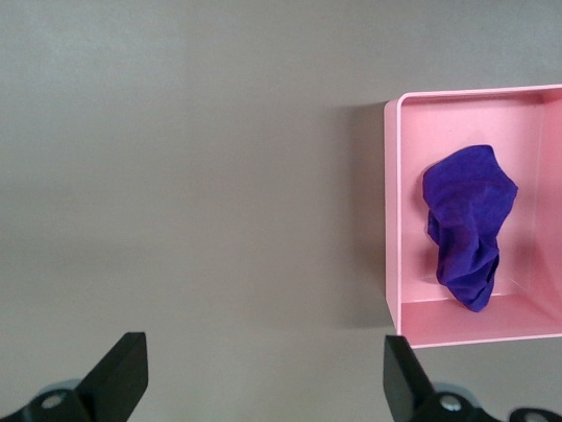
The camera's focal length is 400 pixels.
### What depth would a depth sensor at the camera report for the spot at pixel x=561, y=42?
51 centimetres

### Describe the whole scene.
A pink bin holding a crumpled purple-blue cloth sits on a plain grey surface, at the right side of the view. Two dark gripper fingers reach in from the bottom edge. The rest of the surface is empty.

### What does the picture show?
It shows a robot gripper's view of a grey surface with a pink bin that has a dark purple cloth inside.

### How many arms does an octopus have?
An octopus has eight arms.

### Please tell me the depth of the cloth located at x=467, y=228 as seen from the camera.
51 centimetres

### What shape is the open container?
Rectangular with rounded corners

